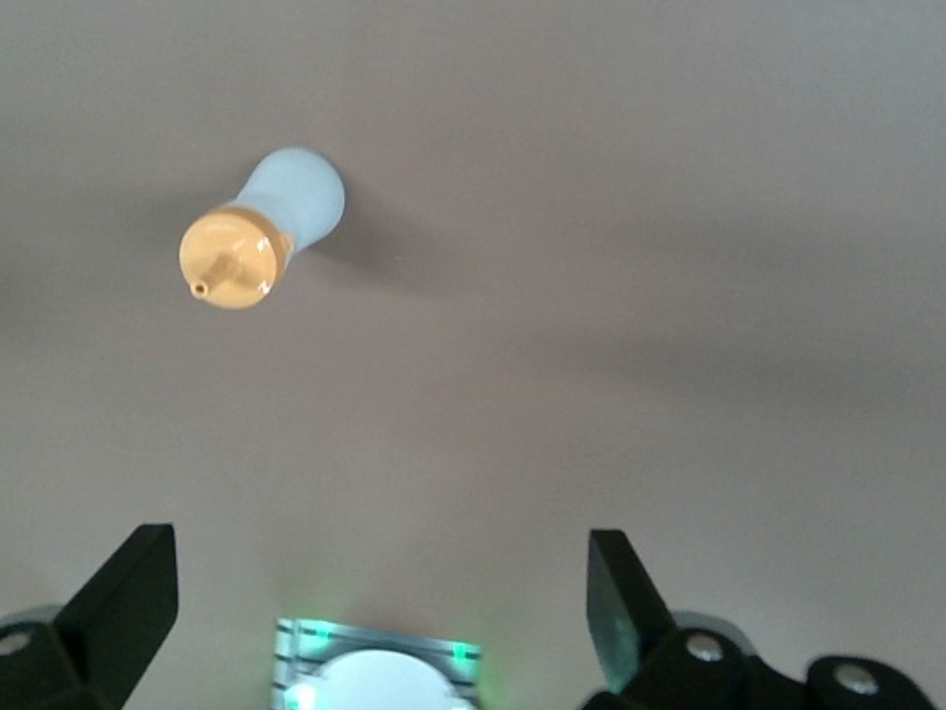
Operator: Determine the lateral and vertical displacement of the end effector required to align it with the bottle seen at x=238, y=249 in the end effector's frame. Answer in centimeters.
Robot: To line the gripper up with the bottle seen at x=238, y=249 in its own frame, it should move 9 cm to the left and 6 cm up.
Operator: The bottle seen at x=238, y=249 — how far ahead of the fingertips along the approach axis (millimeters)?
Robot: 210 mm or so.
